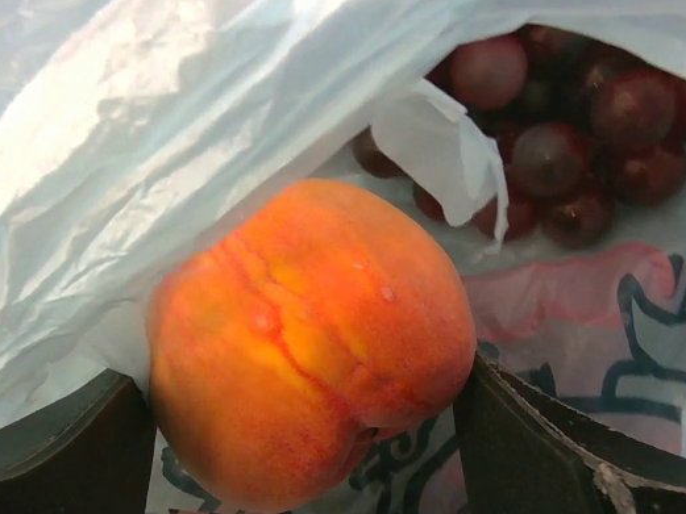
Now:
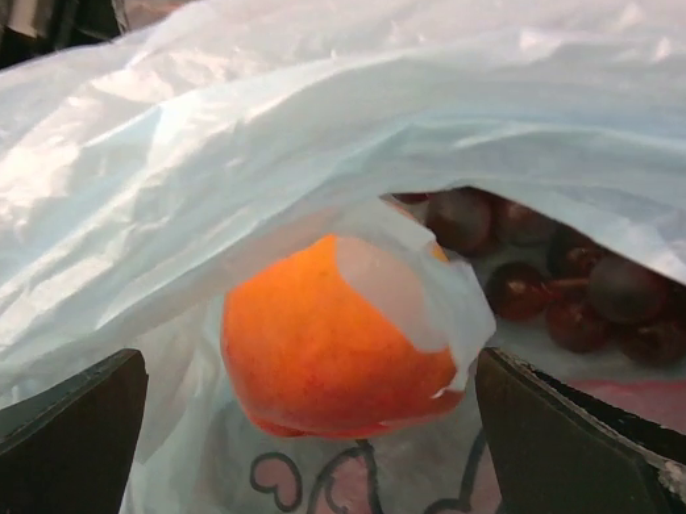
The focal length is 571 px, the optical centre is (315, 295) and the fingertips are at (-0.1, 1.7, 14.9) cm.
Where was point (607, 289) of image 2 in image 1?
[530, 163]
